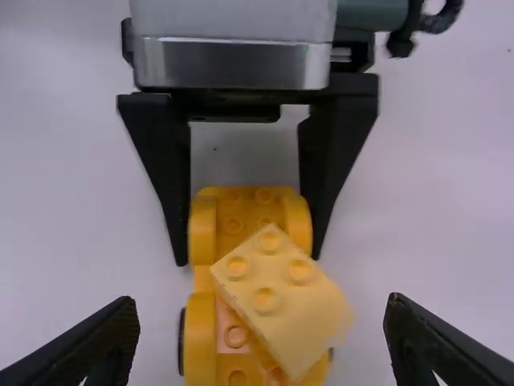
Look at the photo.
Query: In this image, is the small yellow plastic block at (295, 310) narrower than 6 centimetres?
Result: Yep.
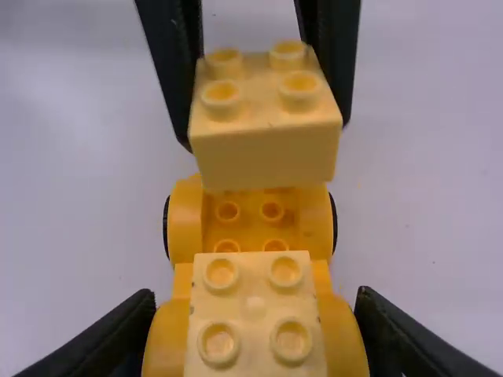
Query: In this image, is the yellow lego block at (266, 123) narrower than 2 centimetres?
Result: Nope.
